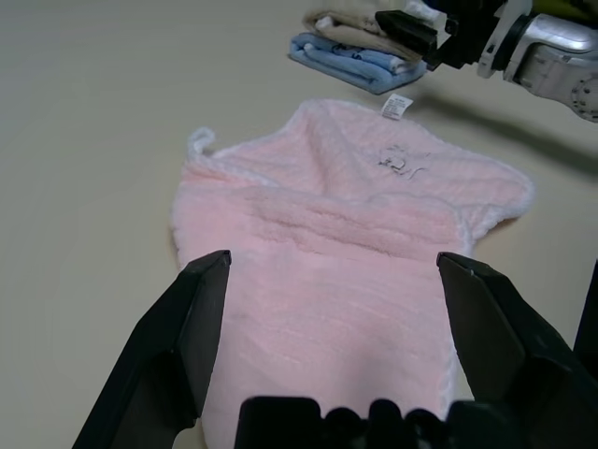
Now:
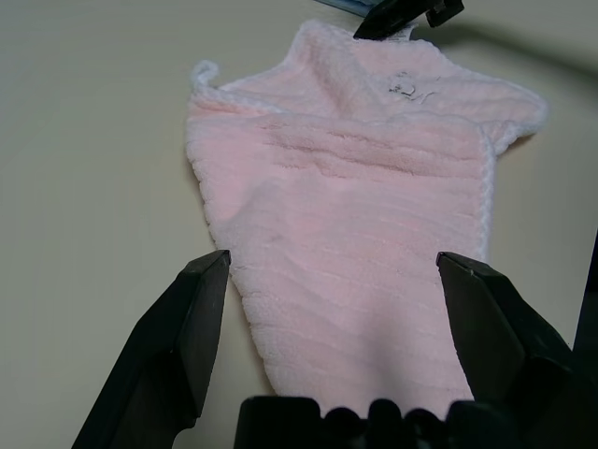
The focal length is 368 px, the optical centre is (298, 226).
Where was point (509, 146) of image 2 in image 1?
[489, 231]
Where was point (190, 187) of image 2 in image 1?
[169, 253]
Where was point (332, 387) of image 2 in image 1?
out of view
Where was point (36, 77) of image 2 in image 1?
[47, 133]
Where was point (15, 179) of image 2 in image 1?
[4, 234]
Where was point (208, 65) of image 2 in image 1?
[206, 132]
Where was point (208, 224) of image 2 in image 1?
hidden
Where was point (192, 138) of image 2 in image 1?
[177, 206]
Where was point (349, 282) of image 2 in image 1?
[310, 368]
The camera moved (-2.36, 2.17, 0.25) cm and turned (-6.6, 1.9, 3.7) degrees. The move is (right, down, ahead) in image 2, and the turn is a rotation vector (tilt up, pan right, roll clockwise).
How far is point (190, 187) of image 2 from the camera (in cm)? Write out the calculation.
In image 1: (169, 253)
Lens distortion: small
Corrected for the turn = (169, 253) rotated by (6.6, -1.9, -3.7) degrees = (156, 219)
Shift in x = 156 - 190 = -34 px
Pixels from centre = 156 - 298 = -142 px
Depth = (focal length · move right - pixels from centre · move ahead) / shift = (368 · (-2.36) - (-142) · 0.25) / (-34) = (-868.48 - (-35.5)) / (-34) = -832.98 / (-34) = 24.5 cm
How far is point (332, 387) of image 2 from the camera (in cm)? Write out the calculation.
In image 1: out of view, so can't triangulate
Estimated depth ≈ 16.2 cm
